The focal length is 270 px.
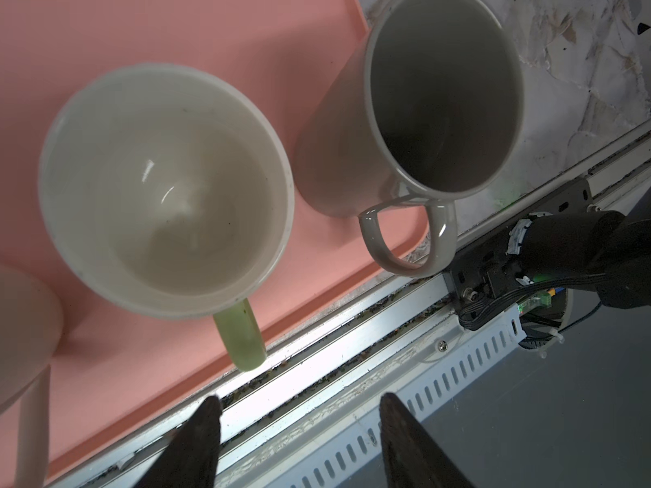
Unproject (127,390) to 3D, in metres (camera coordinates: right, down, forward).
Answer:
(-0.135, 0.093, 0.169)

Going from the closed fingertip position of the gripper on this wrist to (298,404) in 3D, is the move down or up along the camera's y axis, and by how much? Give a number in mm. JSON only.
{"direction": "down", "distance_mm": 69}

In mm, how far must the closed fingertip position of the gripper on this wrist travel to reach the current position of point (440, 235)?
98

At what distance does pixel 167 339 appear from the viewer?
17.9cm

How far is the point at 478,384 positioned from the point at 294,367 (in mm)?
192

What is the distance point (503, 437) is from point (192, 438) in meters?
0.34

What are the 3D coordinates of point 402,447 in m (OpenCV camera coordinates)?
(0.020, 0.051, 0.073)

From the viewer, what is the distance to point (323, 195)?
0.18m

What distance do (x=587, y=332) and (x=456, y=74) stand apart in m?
0.35

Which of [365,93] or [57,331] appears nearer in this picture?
[365,93]

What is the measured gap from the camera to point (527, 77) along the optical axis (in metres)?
0.30

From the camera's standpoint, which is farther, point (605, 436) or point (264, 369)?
point (605, 436)

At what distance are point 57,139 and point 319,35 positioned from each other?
0.656ft

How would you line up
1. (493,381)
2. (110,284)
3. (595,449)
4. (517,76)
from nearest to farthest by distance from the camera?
(110,284), (517,76), (493,381), (595,449)

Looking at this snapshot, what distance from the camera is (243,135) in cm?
11.4

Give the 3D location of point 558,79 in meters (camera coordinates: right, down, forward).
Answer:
(0.239, -0.159, 0.320)

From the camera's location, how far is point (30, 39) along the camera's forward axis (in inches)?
5.99

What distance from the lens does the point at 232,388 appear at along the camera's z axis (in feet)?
0.65

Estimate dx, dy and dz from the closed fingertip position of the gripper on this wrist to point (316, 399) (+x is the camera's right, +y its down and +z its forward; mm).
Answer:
(2, 66, 132)

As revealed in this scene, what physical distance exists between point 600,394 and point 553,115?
30.8 cm

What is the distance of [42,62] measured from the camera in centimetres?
15.4

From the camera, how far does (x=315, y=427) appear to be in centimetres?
22.0

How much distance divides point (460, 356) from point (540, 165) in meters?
0.20

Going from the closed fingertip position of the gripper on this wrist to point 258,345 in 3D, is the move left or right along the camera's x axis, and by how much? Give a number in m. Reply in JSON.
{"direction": "left", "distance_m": 0.019}

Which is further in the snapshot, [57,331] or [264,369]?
[264,369]

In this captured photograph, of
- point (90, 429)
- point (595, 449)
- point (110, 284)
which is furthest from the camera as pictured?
point (595, 449)

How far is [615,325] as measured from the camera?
0.36 meters
